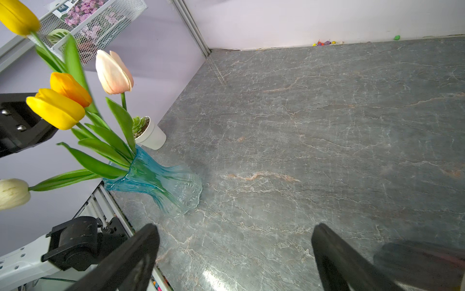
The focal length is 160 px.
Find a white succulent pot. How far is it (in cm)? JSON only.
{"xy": [150, 136], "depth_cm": 54.4}
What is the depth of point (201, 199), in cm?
41.1
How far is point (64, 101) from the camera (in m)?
0.189
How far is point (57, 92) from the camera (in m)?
0.189
